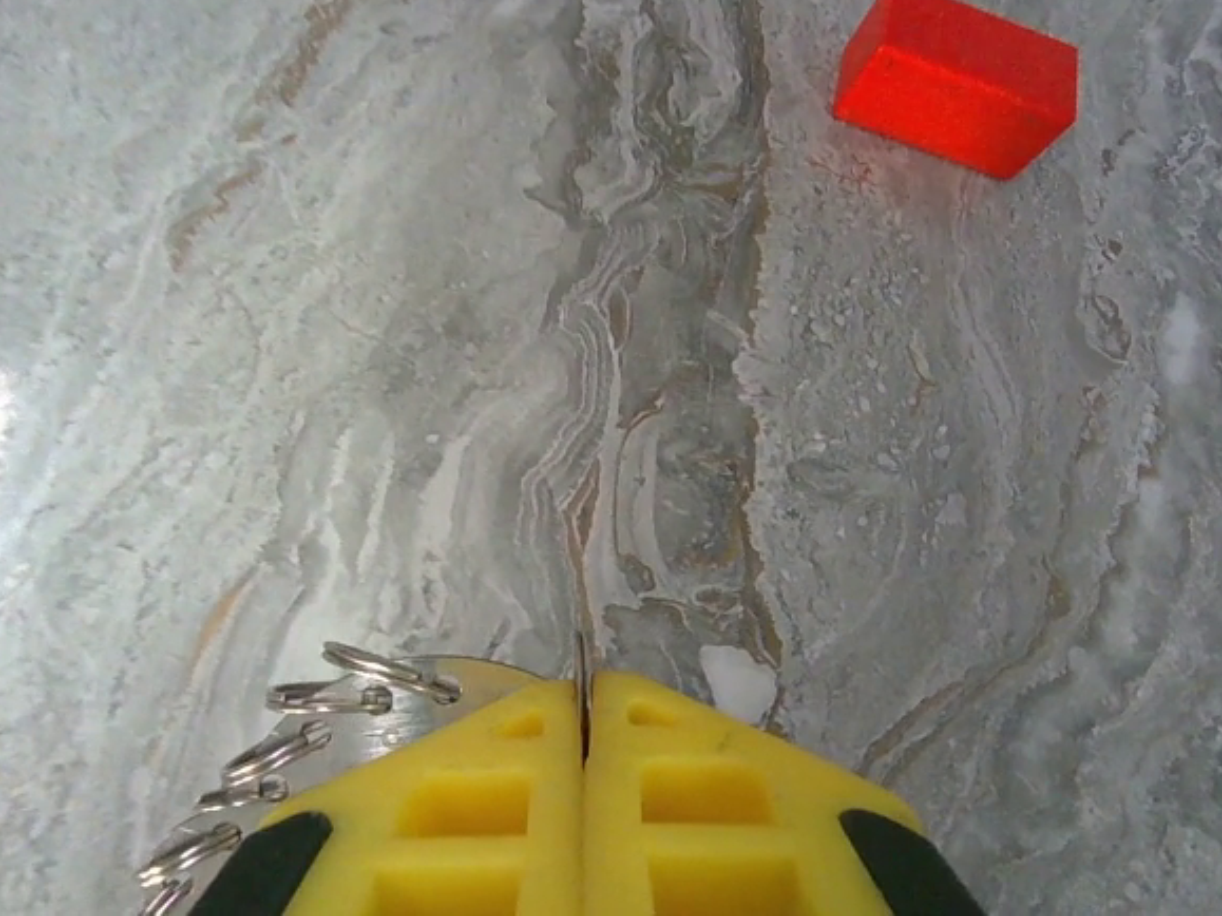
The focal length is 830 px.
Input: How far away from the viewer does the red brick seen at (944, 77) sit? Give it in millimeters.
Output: 225
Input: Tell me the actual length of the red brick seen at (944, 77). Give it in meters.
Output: 0.065
